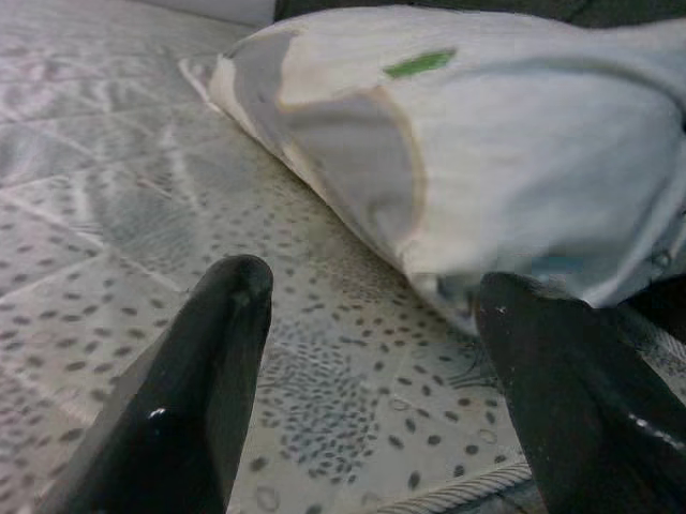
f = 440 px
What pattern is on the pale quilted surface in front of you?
small dark spots
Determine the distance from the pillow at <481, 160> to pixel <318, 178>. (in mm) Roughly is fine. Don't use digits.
one hundred sixty-seven millimetres
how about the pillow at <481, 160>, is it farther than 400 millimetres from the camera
no
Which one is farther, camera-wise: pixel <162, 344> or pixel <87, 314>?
pixel <87, 314>
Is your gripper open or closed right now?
open
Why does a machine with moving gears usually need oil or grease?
Lubricant reduces friction and wear between the gears as they turn against each other.
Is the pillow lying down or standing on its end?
The pillow is lying down on the quilted surface.
